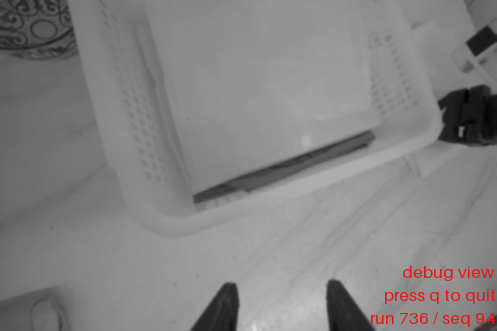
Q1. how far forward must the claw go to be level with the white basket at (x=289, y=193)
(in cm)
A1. The white basket at (x=289, y=193) is 9.2 cm ahead.

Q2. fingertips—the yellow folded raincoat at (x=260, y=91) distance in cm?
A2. approx 17.9 cm

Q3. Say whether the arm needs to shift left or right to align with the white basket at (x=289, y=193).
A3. Right, that's it.

